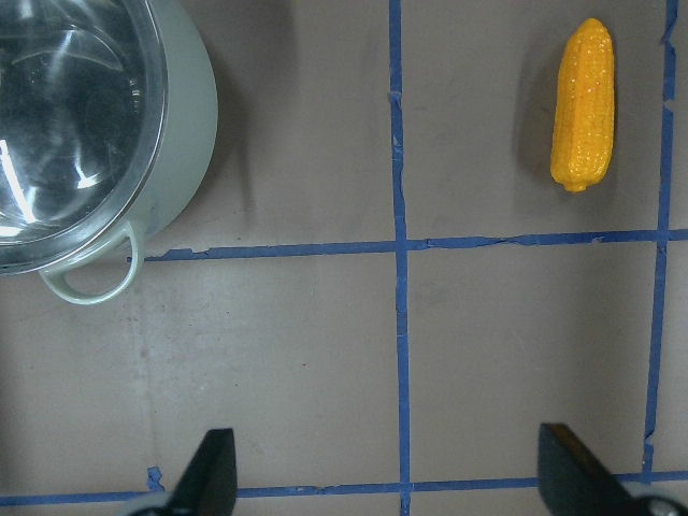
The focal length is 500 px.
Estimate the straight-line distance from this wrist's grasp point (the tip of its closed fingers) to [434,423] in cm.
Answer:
33.5

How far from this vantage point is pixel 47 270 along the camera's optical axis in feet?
1.04

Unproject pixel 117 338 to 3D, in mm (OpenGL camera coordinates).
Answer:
(-216, -78, -461)

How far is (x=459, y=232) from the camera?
0.45 metres

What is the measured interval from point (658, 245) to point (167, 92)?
424 mm

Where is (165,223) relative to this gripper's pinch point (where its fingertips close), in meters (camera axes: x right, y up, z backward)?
(-0.143, 0.083, -0.195)

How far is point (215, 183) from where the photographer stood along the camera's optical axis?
1.442 feet

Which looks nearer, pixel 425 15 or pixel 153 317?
pixel 425 15

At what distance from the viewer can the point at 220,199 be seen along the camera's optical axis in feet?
1.45

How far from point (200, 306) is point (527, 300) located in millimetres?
299

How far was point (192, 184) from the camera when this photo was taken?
361 millimetres

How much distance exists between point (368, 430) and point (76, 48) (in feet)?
1.33

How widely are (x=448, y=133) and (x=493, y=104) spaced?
0.150ft

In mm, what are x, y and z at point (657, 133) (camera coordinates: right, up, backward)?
(269, 106, -433)

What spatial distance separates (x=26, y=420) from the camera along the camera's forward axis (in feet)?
1.55

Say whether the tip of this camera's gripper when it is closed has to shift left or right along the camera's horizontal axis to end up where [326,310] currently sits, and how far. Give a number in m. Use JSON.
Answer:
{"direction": "left", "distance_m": 0.033}

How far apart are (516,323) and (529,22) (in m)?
0.26

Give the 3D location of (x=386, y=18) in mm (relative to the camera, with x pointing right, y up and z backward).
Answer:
(30, 199, -419)

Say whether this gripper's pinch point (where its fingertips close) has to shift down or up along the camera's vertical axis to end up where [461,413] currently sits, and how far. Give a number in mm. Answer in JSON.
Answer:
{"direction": "down", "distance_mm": 90}

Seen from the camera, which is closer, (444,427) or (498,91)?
(498,91)

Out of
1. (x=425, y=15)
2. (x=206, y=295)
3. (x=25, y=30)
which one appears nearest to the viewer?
(x=25, y=30)

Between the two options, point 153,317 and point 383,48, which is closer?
point 383,48

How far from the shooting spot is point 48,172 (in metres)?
0.38

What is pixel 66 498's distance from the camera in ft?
1.59

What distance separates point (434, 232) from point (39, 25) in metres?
0.35

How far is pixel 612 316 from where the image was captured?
1.497 feet

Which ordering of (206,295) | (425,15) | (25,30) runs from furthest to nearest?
(206,295)
(425,15)
(25,30)
